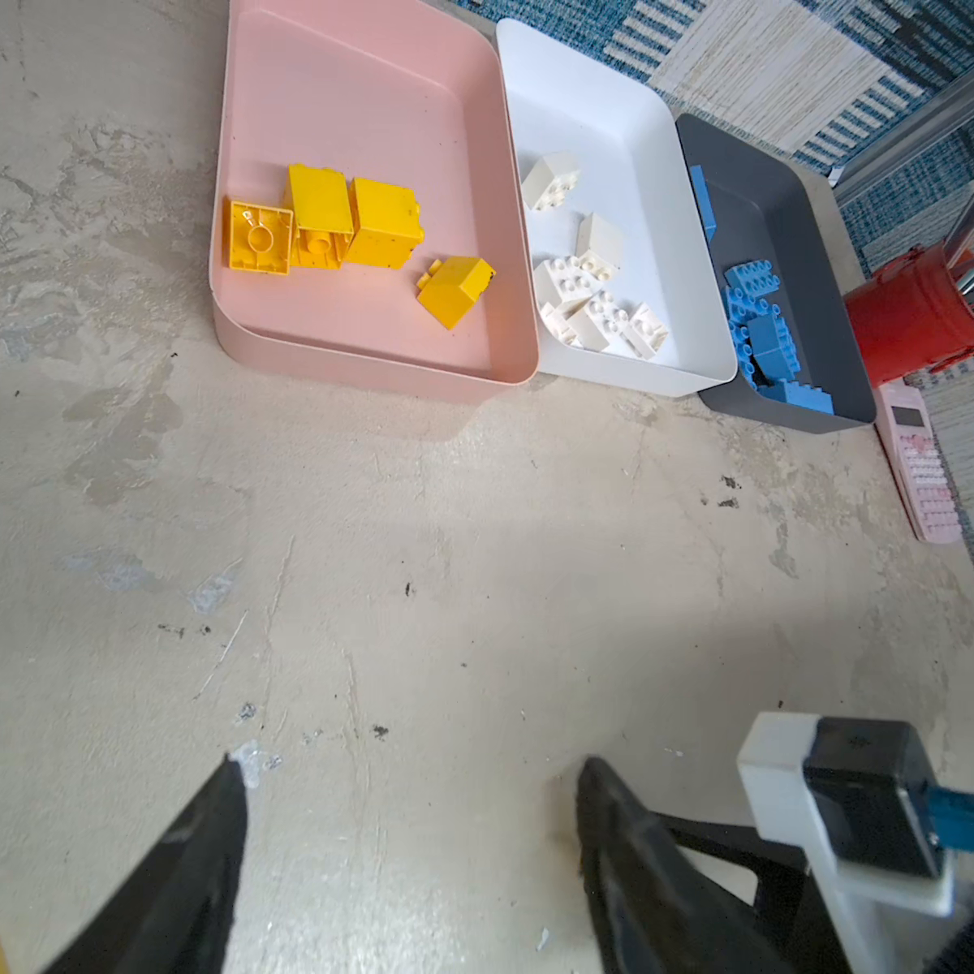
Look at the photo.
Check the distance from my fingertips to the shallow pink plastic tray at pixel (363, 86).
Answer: My estimate: 42 cm.
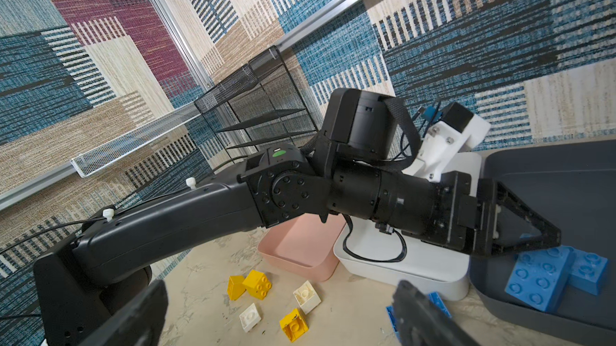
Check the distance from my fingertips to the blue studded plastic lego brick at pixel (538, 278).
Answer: My estimate: 30 cm.
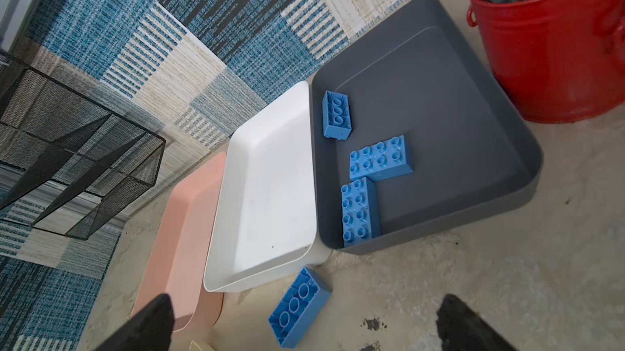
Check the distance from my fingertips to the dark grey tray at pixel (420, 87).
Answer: My estimate: 29 cm.
